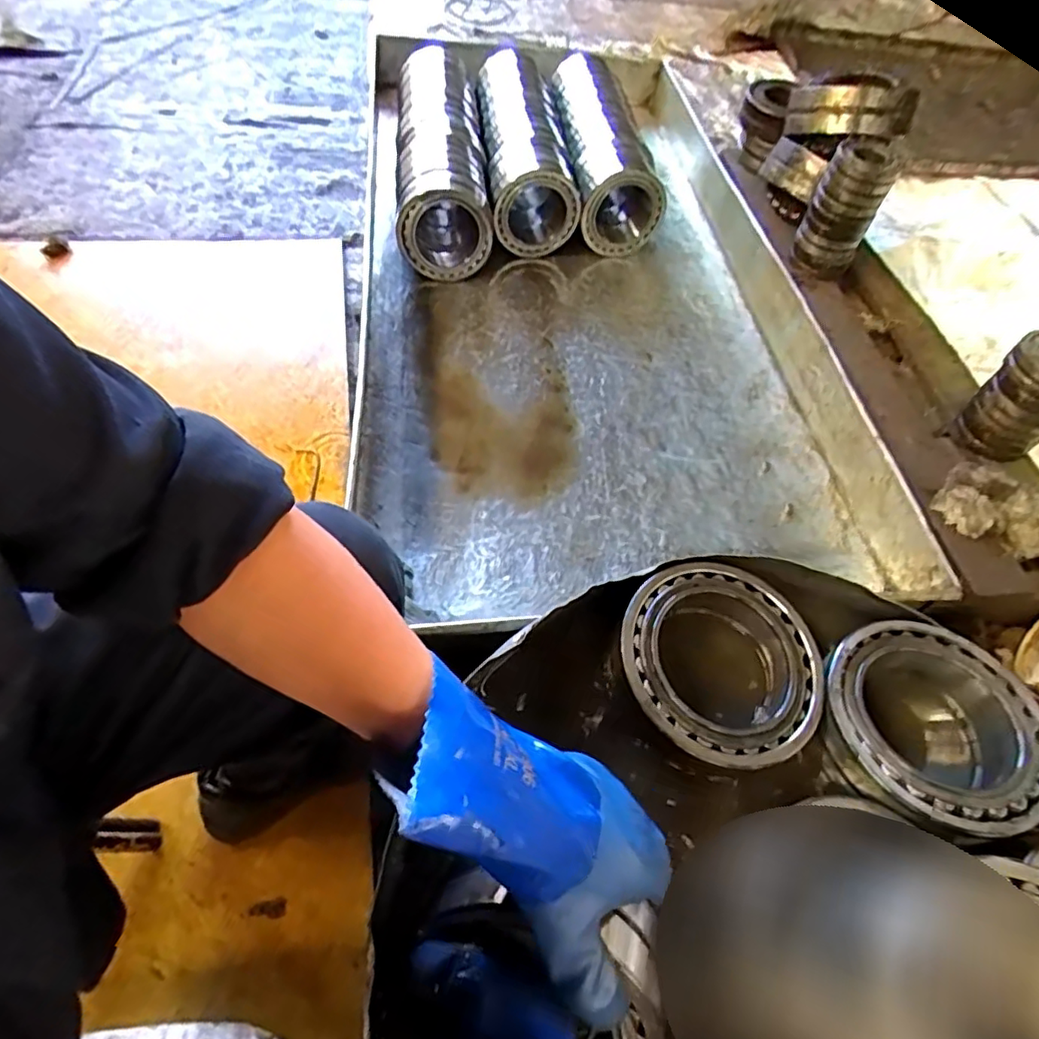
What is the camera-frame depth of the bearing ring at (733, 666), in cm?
48.5
